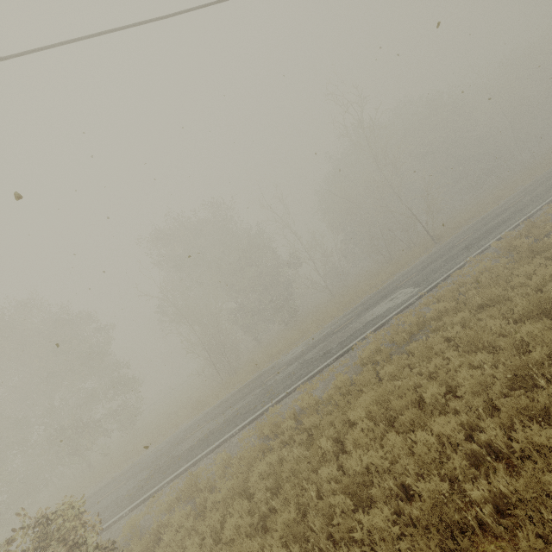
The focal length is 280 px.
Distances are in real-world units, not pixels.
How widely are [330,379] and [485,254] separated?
9665 mm

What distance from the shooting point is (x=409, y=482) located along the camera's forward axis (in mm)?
4566

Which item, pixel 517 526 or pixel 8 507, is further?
pixel 8 507

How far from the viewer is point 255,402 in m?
13.2

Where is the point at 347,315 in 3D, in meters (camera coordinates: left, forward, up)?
(-4.81, 18.64, -2.65)

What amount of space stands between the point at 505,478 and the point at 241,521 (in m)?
5.06

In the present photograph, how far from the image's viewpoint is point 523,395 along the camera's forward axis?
4906mm

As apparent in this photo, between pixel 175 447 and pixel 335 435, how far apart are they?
10967 mm

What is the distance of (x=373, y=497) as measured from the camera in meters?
4.68

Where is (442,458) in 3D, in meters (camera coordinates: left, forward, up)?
(-2.61, 4.33, -2.86)

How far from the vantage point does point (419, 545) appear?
3.58m

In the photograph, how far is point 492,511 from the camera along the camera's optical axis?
3.64 m

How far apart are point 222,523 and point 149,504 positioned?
550 centimetres

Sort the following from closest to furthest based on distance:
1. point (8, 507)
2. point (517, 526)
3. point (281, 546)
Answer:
point (517, 526), point (281, 546), point (8, 507)

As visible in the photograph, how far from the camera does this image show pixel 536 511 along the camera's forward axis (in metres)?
3.34

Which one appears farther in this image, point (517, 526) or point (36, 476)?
point (36, 476)

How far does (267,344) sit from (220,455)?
19003 millimetres

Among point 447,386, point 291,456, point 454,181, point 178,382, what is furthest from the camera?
point 178,382

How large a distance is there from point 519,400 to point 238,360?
22.1m

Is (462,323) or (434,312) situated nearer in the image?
(462,323)

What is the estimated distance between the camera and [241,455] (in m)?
8.91
